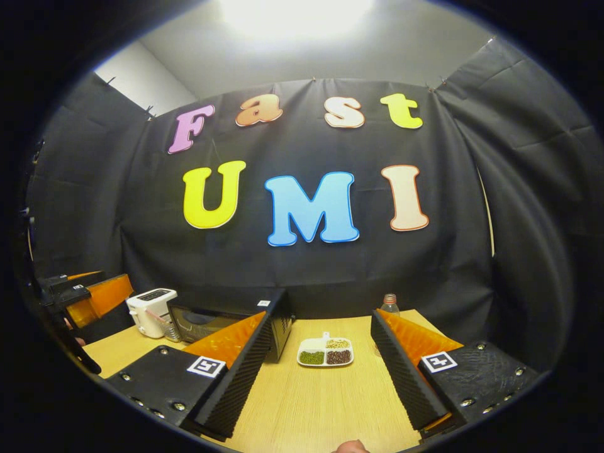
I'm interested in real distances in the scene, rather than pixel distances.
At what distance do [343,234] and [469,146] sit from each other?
31.07 inches

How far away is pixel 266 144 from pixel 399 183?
58.6cm

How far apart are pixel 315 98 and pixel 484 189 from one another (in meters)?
0.943

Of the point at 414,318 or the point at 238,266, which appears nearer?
the point at 414,318

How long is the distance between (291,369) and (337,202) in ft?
2.104

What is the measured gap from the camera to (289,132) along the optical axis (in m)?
0.800

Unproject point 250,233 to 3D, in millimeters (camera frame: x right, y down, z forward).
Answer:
(-203, 29, 768)

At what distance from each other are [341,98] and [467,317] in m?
1.327

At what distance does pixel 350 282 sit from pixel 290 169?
21.39 inches

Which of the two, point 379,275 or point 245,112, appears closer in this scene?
point 379,275

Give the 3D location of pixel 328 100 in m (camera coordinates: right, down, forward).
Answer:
(0.118, -0.715, 0.816)

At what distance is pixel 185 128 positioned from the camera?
2.906 ft

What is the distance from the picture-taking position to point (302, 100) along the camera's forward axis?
2.710ft

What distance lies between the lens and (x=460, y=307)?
599 millimetres

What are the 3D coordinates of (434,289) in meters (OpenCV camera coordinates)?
(0.541, 0.296, 0.663)

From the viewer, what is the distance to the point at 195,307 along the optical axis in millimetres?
451

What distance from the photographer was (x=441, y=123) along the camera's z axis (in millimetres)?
712

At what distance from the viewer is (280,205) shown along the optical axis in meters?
0.758

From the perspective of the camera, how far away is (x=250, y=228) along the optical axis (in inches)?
30.31

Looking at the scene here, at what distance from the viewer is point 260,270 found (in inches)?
29.47

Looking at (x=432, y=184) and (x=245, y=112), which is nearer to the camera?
(x=432, y=184)
